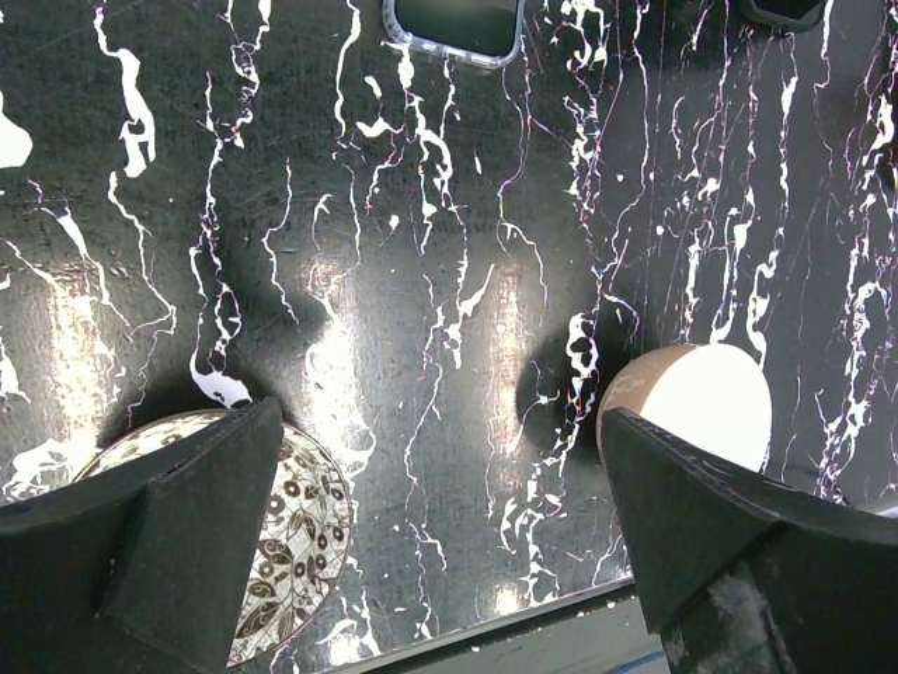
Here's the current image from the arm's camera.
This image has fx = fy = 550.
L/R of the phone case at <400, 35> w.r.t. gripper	left
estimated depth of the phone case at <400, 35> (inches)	10.7
